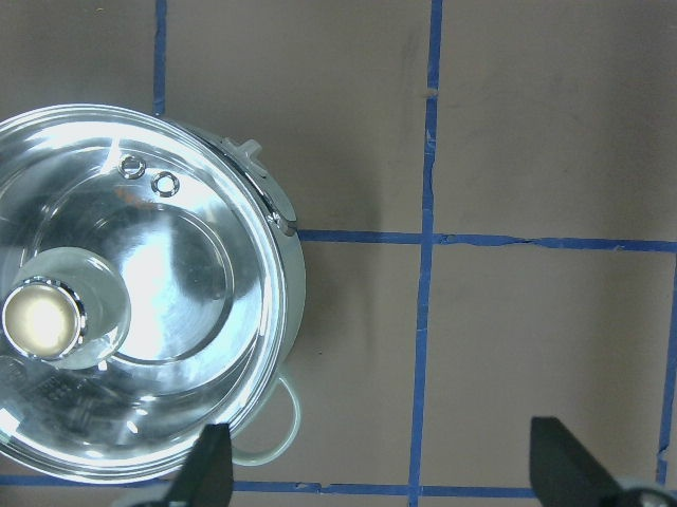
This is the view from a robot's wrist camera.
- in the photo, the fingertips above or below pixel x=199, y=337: below
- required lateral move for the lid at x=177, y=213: left
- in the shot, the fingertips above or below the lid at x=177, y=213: below
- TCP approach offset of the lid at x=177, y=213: 242 millimeters
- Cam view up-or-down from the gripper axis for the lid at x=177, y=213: up
